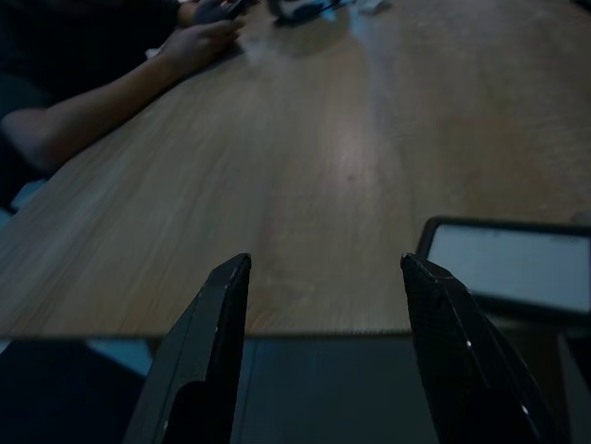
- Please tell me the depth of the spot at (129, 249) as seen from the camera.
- 33 cm
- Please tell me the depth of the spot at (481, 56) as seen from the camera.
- 40 cm
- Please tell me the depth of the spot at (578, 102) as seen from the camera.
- 29 cm
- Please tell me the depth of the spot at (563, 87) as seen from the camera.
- 31 cm
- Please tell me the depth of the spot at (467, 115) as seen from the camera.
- 32 cm
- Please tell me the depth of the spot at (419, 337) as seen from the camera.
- 10 cm
